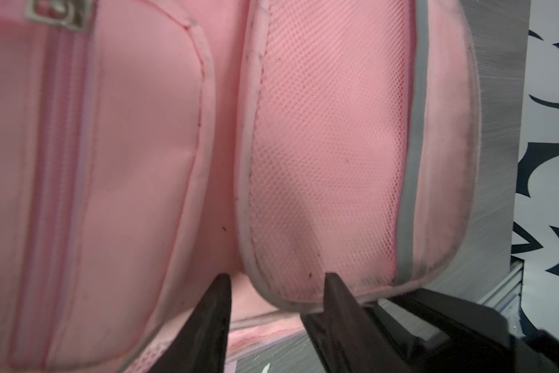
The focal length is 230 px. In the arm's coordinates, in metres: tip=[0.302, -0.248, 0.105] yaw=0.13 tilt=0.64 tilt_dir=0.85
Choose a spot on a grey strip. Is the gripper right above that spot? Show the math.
Grey strip: at (415, 134)
Spot straight below the gripper: (272, 292)
Offset right in the image ~ 0.091 m
Offset up in the image ~ 0.061 m
Image right, in the arm's axes = (cos(yaw), sin(yaw)) = (cos(0.13), sin(0.13)) = (0.992, 0.130)
Image up, in the arm's axes = (-sin(yaw), cos(yaw)) = (-0.130, 0.992)
Move = offset right * image right + offset up * image up = 0.091 * (0.992, 0.130) + 0.061 * (-0.130, 0.992) = (0.082, 0.072) m
New position = tip + move = (0.302, -0.248) + (0.082, 0.072) = (0.384, -0.176) m
Length of the move = sqrt(0.082**2 + 0.072**2) = 0.109 m
Lined up (within 0.02 m)? 0.109 >= 0.02, so no
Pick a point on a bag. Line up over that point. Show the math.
Bag: at (185, 124)
Spot straight below the gripper: (272, 292)
Offset right in the image ~ -0.030 m
Offset up in the image ~ 0.062 m
Image right, in the arm's axes = (cos(yaw), sin(yaw)) = (cos(0.13), sin(0.13)) = (0.992, 0.130)
Image up, in the arm's axes = (-sin(yaw), cos(yaw)) = (-0.130, 0.992)
Move = offset right * image right + offset up * image up = -0.030 * (0.992, 0.130) + 0.062 * (-0.130, 0.992) = (-0.038, 0.058) m
New position = tip + move = (0.302, -0.248) + (-0.038, 0.058) = (0.264, -0.190) m
Length of the move = sqrt((-0.038)**2 + 0.058**2) = 0.069 m
Lined up already (within 0.02 m)? 0.069 >= 0.02, so no
